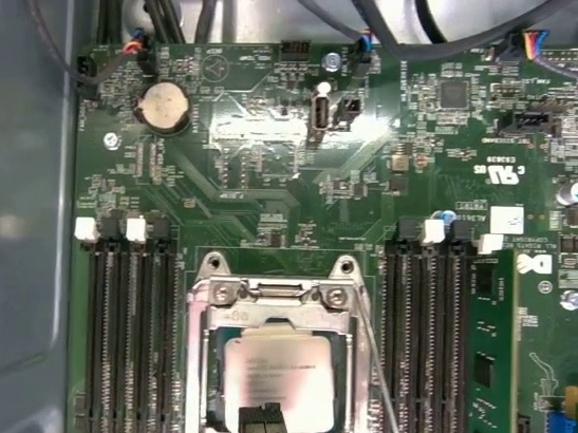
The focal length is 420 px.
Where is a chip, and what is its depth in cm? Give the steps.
Pixel: (452, 89)
Endpoints: (454, 80), (454, 108)
Apparent size = 108 − 80 = 28 px
Real size ≈ 1.2 cm
Distance = focal length × real size ÷ apparent size = 420 × 1.2 ÷ 28 = 18.0 cm
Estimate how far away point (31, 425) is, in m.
0.16
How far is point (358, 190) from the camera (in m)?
0.18
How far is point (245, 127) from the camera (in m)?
0.18
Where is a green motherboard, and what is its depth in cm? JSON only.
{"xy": [301, 155], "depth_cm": 17.9}
